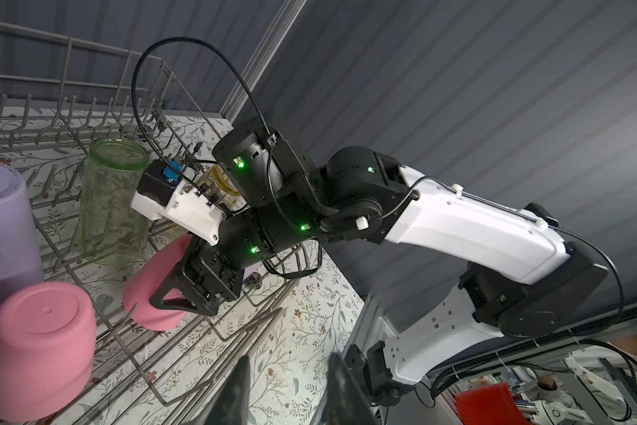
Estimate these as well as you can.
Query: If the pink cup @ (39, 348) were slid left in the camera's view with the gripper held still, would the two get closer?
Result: No.
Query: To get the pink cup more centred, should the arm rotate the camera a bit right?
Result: No.
